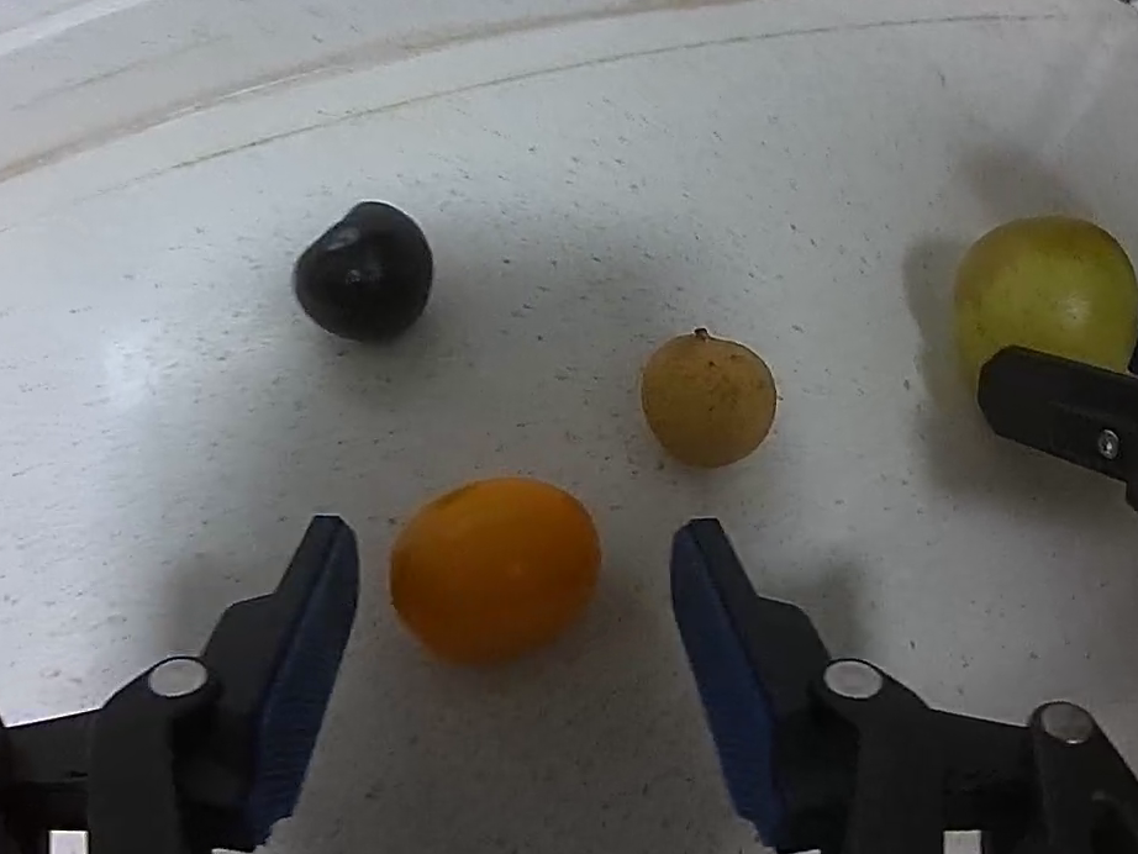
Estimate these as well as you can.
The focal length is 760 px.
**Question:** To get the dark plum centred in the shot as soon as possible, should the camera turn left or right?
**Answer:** left

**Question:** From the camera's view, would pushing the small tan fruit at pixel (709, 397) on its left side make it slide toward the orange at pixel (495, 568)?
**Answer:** no

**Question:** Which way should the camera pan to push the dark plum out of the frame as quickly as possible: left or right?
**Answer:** right

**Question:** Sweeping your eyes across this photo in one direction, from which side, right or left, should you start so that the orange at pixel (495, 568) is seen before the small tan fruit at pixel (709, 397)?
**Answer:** left

